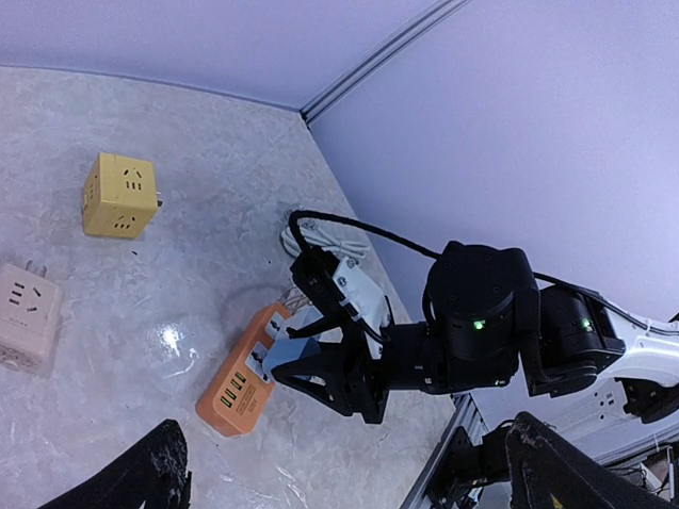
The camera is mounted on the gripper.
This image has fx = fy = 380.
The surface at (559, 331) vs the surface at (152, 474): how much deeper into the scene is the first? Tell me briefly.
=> 6.6 inches, approximately.
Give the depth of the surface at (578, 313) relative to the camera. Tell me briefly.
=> Its depth is about 9.7 inches.
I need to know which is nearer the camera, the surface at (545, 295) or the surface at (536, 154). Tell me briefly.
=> The surface at (545, 295), by the look of it.
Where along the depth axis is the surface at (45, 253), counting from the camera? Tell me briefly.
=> 10.4 inches, roughly.
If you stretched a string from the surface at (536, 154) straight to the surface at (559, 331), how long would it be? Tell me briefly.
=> approx 19.7 inches
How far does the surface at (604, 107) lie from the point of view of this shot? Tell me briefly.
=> Depth: 21.2 inches.
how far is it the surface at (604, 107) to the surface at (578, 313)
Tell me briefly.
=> Close to 20.8 inches.
